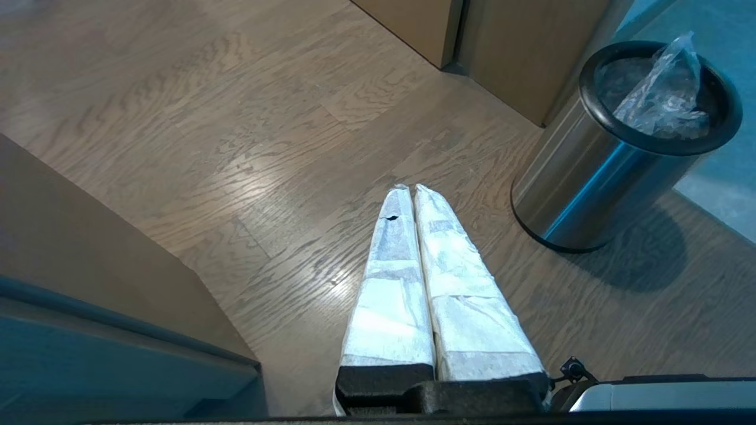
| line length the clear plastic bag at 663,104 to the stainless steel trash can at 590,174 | 5.4 in |
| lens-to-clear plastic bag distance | 21.7 in |
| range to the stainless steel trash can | 22.8 in |
